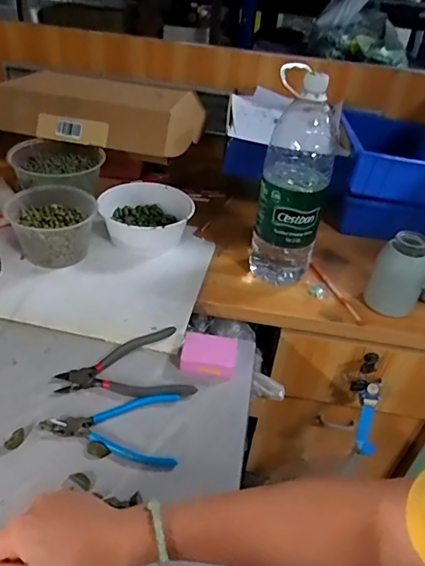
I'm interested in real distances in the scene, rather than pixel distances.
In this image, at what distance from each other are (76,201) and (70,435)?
0.422 m

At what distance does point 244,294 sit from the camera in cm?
76.1

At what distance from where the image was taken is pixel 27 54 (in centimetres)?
115.7

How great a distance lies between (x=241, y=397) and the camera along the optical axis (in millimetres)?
586

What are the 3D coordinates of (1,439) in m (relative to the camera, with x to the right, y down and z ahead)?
(-0.241, 0.179, 0.520)

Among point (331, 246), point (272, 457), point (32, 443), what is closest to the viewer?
point (32, 443)

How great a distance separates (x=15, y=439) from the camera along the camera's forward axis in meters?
0.512

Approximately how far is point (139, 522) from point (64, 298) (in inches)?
16.52

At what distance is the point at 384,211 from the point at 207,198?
37.8 cm

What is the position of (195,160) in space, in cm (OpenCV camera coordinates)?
(-4.2, -29.9, 111.3)

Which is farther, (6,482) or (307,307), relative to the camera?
(307,307)

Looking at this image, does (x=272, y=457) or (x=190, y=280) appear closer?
(x=190, y=280)

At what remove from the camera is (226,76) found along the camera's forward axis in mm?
1112

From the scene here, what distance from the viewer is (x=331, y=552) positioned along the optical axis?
0.355 m

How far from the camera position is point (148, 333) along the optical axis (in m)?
0.667

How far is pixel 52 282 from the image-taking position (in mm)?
724

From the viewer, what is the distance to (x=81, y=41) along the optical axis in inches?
42.75

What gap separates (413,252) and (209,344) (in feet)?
1.099

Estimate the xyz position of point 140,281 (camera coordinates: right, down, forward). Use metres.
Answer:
(-0.116, -0.002, 0.734)

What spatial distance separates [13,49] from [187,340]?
38.18 inches

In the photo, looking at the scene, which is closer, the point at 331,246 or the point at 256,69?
the point at 331,246

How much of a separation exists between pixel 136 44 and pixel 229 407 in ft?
2.902

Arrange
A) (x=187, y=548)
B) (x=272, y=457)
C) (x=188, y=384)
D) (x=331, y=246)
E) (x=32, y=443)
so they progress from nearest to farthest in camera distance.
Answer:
(x=187, y=548) < (x=32, y=443) < (x=188, y=384) < (x=331, y=246) < (x=272, y=457)
